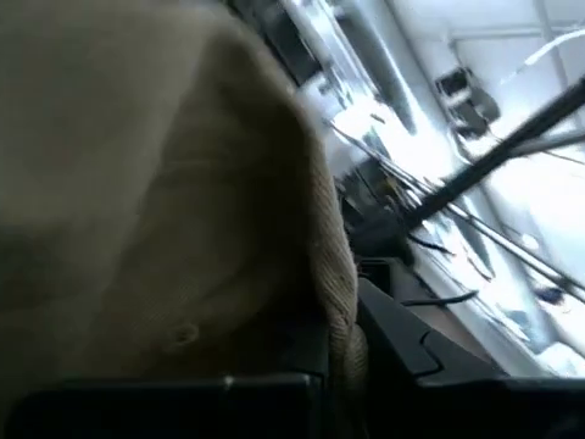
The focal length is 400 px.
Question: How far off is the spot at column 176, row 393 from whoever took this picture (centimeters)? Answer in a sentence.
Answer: Along the camera's viewing axis, the spot at column 176, row 393 is 3.5 centimeters out.

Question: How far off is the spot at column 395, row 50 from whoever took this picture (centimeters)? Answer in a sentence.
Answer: Along the camera's viewing axis, the spot at column 395, row 50 is 465.6 centimeters out.

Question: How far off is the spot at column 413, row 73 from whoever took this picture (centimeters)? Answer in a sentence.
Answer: Along the camera's viewing axis, the spot at column 413, row 73 is 466.5 centimeters out.

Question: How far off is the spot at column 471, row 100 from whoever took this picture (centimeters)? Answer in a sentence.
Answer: Along the camera's viewing axis, the spot at column 471, row 100 is 407.4 centimeters out.

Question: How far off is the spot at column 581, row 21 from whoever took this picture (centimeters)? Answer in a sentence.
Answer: Along the camera's viewing axis, the spot at column 581, row 21 is 263.6 centimeters out.

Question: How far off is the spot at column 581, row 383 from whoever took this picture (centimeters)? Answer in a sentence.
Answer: Along the camera's viewing axis, the spot at column 581, row 383 is 3.4 centimeters out.

